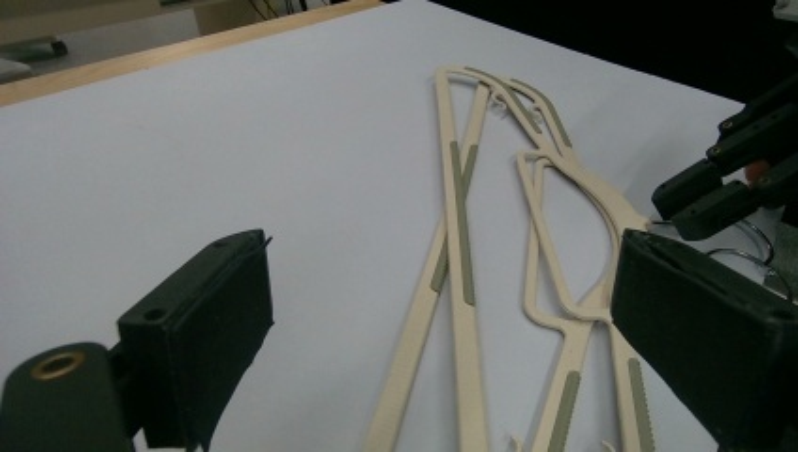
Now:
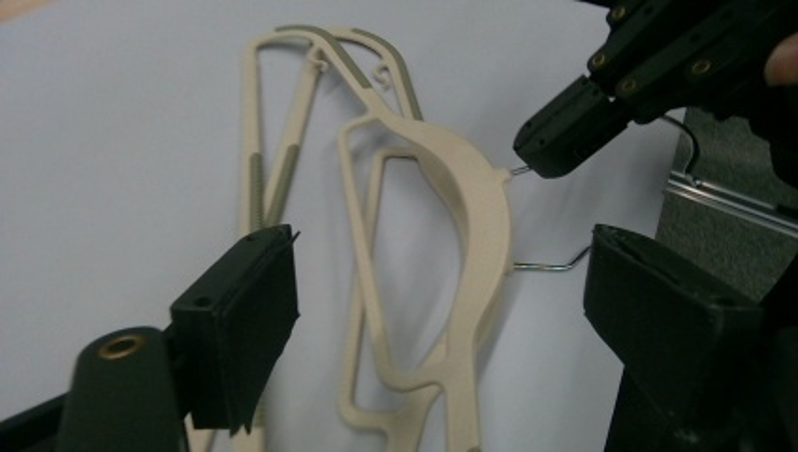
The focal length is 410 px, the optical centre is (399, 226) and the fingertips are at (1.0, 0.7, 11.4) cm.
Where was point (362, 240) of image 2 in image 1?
[533, 209]
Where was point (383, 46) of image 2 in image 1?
[540, 96]
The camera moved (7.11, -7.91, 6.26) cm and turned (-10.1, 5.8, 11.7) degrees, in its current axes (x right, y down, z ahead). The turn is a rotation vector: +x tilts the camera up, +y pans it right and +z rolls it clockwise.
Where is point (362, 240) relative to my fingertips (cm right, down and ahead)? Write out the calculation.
In image 1: (533, 209)
Lens distortion: small
Without the rotation = (533, 209) rotated by (10.1, -5.8, -11.7) degrees = (478, 114)
Parallax in y = 114 − 240 = -126 px
Pixels from centre = 114 − 226 = -112 px
Depth = (focal length × move down − pixels from centre × move ahead) / parallax = (410 × (-7.91) − (-112) × 6.26) / (-126) = (-3243.1 − (-701.12)) / (-126) = -2541.98 / (-126) = 20.2 cm
Right of the camera = (x − centre x) × depth / focal length = (362 − 399) × 20.2 / 410 = -1.8 cm
Down from the camera = (y − centre y) × depth / focal length = (240 − 226) × 20.2 / 410 = 0.7 cm
Offset = (right, down, depth) − fingertips = (-1.8, 0.7, 20.2) − (1.0, 0.7, 11.4) = (-2.8, 0.0, 8.8) cm
Between the fingers? no
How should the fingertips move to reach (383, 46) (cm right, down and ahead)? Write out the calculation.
In image 1: (540, 96)
Lens distortion: small
Without the rotation = (540, 96) rotated by (10.1, -5.8, -11.7) degrees = (466, -8)
Parallax in x = 466 − 383 = 83 px
Pixels from centre = 466 − 399 = 67 px
Depth = (focal length × move right − pixels from centre × move ahead) / parallax = (410 × 7.11 − 67 × 6.26) / 83 = (2915.1 − 419.42) / 83 = 2495.68 / 83 = 30.1 cm
Right of the camera = (x − centre x) × depth / focal length = (383 − 399) × 30.1 / 410 = -1.2 cm
Down from the camera = (y − centre y) × depth / focal length = (46 − 226) × 30.1 / 410 = -13.2 cm
Offset = (right, down, depth) − fingertips = (-1.2, -13.2, 30.1) − (1.0, 0.7, 11.4) = (-2.2, -13.9, 18.7) cm
Between the fingers? no
